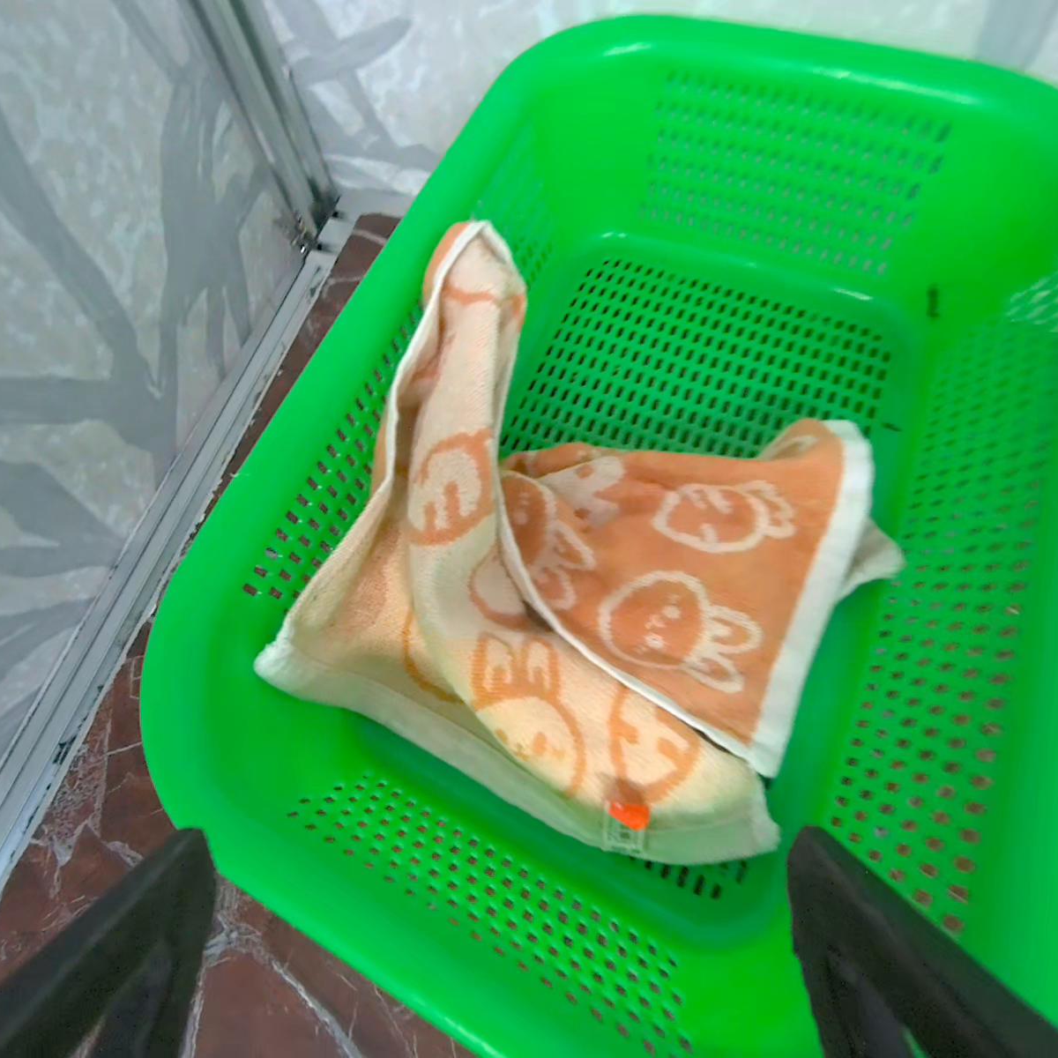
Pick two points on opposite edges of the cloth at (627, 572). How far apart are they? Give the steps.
Actual size ≈ 19.4 cm
Edges: (375, 461), (812, 655)
Size in the image = √((812 - 375)² + (655 - 461)²) = 478 px
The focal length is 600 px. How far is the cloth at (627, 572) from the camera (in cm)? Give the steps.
Distance = focal length · actual size / size in the image = 600 · 19.4 / 478 = 24.4 cm
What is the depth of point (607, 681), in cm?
23.6
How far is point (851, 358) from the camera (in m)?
0.310
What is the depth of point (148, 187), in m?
0.340
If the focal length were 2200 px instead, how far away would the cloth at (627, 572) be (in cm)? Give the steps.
Distance = focal length · actual size / size in the image = 2200 · 19.4 / 478 = 89.3 cm
